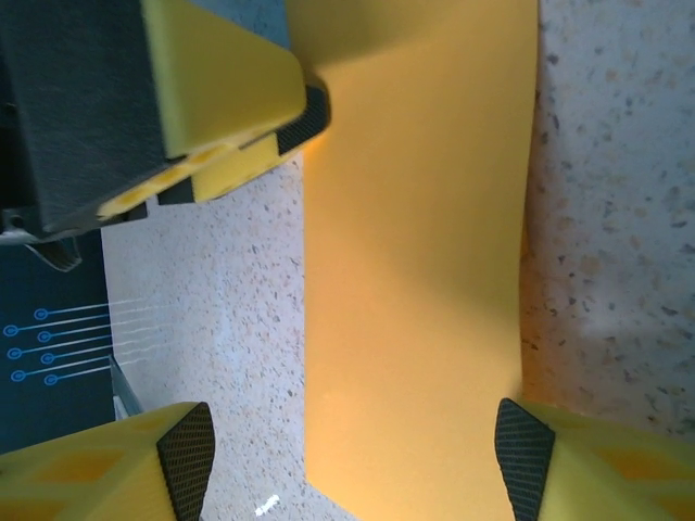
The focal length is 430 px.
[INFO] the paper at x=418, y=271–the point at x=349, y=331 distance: 4.5 cm
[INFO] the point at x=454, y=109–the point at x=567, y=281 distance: 5.3 cm
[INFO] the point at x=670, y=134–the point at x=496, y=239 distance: 4.1 cm
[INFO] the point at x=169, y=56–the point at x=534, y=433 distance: 10.3 cm
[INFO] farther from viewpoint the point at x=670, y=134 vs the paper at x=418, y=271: the paper at x=418, y=271
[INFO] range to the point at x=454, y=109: 11.3 cm
